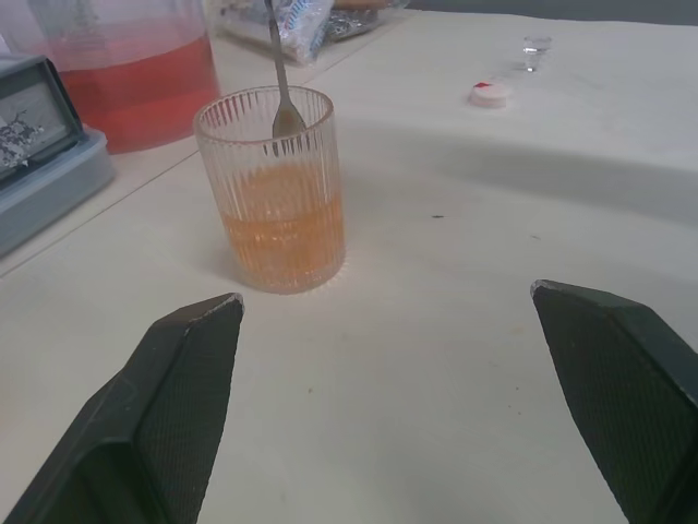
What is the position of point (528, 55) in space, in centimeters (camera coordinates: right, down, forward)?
(19.9, -22.6, 45.8)

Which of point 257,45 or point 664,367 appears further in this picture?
point 257,45

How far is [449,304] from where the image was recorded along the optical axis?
225 millimetres

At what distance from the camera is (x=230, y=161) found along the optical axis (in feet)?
0.65

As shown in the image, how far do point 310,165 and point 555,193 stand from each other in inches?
7.27

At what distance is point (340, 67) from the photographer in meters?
0.51

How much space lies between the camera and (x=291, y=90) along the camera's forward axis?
9.19 inches

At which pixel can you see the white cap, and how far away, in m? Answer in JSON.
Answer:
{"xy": [488, 94], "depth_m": 0.404}

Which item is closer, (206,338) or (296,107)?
(206,338)

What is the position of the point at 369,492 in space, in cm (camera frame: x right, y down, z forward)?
(0.9, 8.4, 15.6)

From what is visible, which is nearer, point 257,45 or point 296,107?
point 296,107

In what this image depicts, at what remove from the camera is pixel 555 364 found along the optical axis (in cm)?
9.2

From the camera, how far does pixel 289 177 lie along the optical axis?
203 millimetres

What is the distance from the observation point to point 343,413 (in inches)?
7.18

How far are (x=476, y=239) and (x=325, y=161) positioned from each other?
0.367ft

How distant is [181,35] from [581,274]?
14.32 inches

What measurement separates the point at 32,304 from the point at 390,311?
211 millimetres

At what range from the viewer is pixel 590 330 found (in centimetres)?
7.8

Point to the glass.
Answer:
(276, 186)
